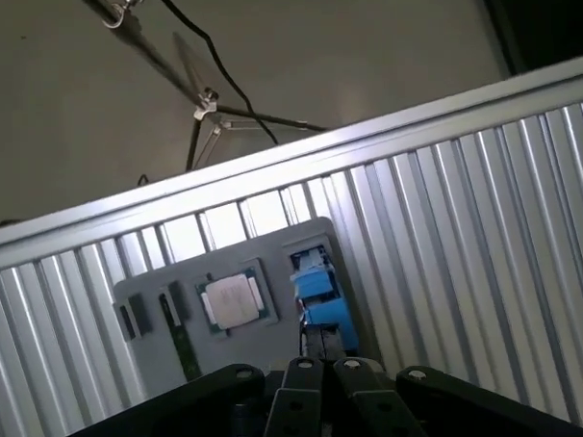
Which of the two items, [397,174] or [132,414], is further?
[397,174]

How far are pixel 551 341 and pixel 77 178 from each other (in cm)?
123.6

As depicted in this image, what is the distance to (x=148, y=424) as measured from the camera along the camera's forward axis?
0.262ft

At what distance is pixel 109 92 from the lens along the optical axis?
3.764 feet

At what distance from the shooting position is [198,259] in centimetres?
33.7

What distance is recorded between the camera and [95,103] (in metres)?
1.149

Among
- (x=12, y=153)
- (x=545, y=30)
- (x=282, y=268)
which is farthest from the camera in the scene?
(x=12, y=153)

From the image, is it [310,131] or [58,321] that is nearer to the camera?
[58,321]

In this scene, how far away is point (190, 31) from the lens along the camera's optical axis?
3.737ft

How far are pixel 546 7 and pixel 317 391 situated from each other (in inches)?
53.59

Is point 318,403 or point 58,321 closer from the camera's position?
point 318,403

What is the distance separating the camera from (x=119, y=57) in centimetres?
114.3

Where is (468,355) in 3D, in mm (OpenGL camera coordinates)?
(162, -126, -342)

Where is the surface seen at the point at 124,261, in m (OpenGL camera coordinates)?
(-0.154, -0.040, -0.346)

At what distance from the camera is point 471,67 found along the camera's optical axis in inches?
44.88

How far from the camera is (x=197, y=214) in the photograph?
0.344 m

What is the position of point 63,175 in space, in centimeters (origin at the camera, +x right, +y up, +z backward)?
(-70.3, 13.2, -115.6)

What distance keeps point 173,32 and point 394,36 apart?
0.672m

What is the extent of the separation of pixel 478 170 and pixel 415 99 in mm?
893

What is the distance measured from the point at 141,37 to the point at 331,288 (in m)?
0.436

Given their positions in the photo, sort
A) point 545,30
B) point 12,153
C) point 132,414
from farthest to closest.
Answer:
point 12,153 → point 545,30 → point 132,414

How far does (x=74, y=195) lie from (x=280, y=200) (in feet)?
3.446

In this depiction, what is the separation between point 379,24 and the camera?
45.04 inches
